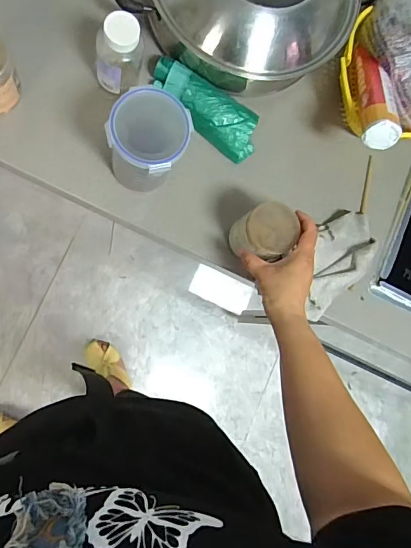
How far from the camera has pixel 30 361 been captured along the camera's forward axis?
1.32m

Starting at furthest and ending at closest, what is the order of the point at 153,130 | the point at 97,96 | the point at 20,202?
1. the point at 20,202
2. the point at 97,96
3. the point at 153,130

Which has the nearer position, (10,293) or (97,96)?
(97,96)

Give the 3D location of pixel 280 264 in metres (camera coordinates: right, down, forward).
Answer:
(0.096, -0.013, 0.560)

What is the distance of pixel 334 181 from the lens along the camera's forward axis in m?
0.74

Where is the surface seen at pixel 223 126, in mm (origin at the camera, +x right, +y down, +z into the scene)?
(27, -223, 651)

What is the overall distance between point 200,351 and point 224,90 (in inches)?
36.98

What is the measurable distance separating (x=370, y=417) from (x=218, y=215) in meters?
1.22

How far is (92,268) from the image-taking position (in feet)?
4.52

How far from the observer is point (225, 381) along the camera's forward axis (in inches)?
57.46

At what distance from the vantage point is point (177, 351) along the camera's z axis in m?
1.42

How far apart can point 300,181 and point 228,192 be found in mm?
149

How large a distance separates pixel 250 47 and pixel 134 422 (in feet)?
1.91

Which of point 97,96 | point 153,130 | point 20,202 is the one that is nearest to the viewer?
point 153,130

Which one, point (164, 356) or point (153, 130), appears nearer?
point (153, 130)

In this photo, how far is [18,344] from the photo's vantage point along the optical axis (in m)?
1.31

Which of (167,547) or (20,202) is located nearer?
(167,547)

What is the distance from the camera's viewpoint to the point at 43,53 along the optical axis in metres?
0.65

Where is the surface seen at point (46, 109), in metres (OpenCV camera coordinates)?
(-0.240, -0.249, 0.634)

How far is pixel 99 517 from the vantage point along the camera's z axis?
0.21m

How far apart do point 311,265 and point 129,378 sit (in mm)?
938

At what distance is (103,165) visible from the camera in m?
0.64

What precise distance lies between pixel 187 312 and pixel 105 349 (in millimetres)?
288
